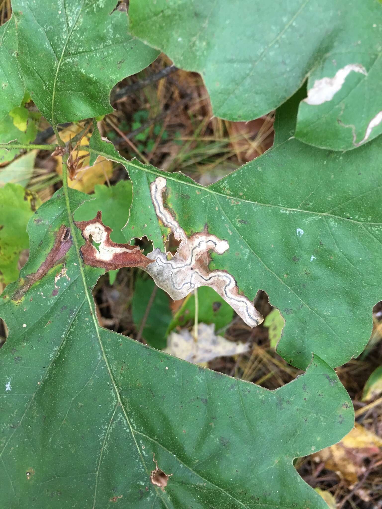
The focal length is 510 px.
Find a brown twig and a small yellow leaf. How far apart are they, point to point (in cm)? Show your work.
Brown twig: at (142, 83), depth ≈ 23.5 cm
Small yellow leaf: at (86, 173), depth ≈ 24.9 cm
Difference across the image ≈ 4.9 cm
Depth difference = 24.9 - 23.5 = 1.4 cm
Distance = √(difference across the image² + depth difference²) = √(4.9² + 1.4²) = 5.1 cm
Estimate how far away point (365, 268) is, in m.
0.18
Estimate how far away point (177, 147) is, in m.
0.27
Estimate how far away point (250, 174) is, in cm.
18.1
